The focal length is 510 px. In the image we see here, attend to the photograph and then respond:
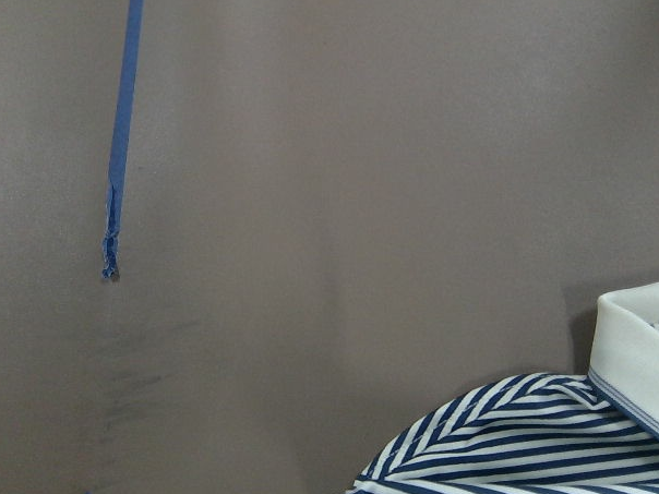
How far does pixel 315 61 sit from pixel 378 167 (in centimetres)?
8.0

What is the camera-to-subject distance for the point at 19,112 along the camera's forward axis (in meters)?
0.312

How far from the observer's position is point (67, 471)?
24.3 centimetres

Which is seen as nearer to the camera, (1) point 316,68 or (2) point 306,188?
(2) point 306,188

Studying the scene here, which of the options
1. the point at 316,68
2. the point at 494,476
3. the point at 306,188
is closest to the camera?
the point at 494,476

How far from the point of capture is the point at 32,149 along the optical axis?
30.3 centimetres

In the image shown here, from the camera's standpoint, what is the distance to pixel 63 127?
30.6 cm

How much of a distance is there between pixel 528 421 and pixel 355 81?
20.2 centimetres

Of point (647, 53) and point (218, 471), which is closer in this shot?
point (218, 471)

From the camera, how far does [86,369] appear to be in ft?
0.845

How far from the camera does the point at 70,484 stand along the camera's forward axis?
240 millimetres

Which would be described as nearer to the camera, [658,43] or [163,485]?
[163,485]

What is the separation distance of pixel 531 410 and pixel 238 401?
13.5cm

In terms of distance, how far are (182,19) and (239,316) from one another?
0.197m

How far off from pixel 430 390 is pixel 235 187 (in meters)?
0.149

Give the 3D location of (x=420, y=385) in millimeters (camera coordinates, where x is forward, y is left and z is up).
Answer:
(241, -43, -66)

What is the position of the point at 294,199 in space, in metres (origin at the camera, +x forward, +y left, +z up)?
(0.277, 0.019, 0.026)

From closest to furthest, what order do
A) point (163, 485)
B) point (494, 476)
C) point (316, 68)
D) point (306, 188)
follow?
point (494, 476), point (163, 485), point (306, 188), point (316, 68)

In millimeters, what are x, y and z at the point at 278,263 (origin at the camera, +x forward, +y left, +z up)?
(266, 27, -9)

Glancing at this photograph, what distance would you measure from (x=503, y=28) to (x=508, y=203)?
0.111 meters

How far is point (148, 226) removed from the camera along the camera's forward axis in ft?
0.917

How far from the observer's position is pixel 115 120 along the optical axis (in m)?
0.303

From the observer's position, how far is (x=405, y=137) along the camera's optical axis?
28.3cm
